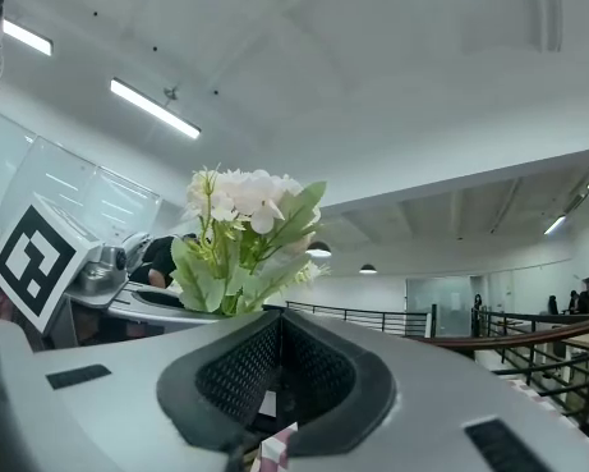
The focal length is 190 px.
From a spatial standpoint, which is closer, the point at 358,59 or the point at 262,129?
the point at 358,59

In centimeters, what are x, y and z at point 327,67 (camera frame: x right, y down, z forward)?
(46.2, -213.1, 191.9)

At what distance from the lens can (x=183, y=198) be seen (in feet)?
10.410

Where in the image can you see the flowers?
(248, 223)

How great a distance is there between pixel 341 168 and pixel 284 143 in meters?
1.356

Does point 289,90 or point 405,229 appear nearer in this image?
point 289,90

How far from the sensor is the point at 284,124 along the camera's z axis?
2856 mm

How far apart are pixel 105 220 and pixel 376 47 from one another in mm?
4391

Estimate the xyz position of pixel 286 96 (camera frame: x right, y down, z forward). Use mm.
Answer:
(-88, -2015, 2377)

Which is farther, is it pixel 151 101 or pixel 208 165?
pixel 208 165

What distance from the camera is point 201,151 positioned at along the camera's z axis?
3.403 metres

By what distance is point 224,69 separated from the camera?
1.958 meters

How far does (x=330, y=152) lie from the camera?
7.625 feet

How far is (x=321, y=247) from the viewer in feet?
12.870

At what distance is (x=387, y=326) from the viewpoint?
20.952ft

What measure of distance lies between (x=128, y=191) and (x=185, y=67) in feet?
7.213

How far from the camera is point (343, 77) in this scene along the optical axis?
79.50 inches

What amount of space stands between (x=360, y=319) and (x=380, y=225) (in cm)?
359.1
